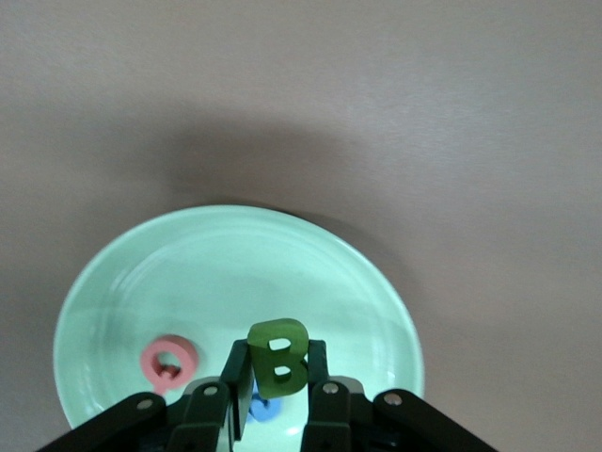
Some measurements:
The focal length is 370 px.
* **the pink letter located at (x=167, y=362) camera range:** 217mm
* **the mint plate located at (x=122, y=282) camera range:** 199mm
* **point (x=140, y=249) camera range:** 189mm
* **point (x=200, y=43) camera range:** 181mm
* **the blue letter located at (x=264, y=407) camera range:** 217mm
